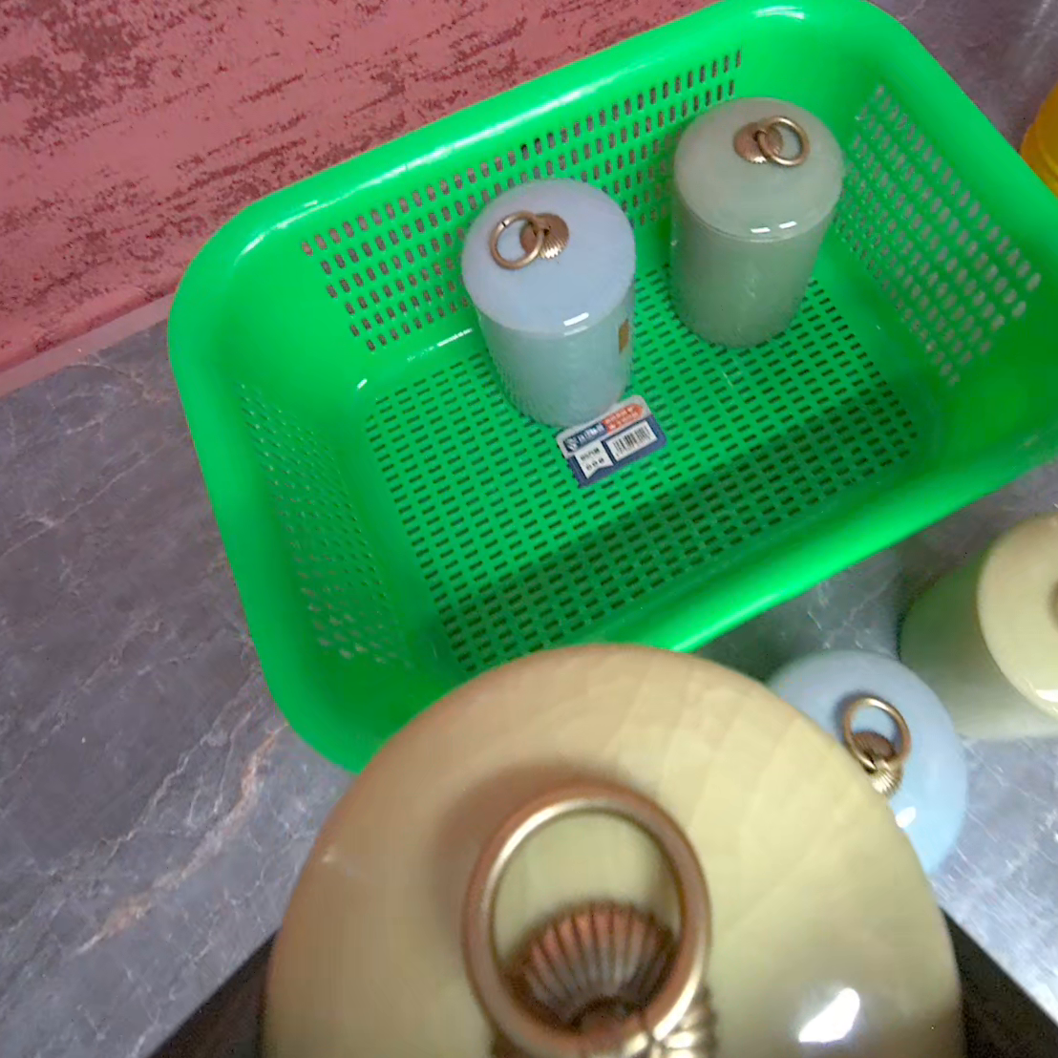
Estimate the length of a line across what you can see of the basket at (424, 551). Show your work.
Real size ≈ 37.4 cm
Edges: (221, 530), (1040, 183)
Apparent size = √((1040 − 221)² + (530 − 183)²) = 889 px
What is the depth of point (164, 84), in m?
0.340
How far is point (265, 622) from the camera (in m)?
0.240
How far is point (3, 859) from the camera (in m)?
0.312
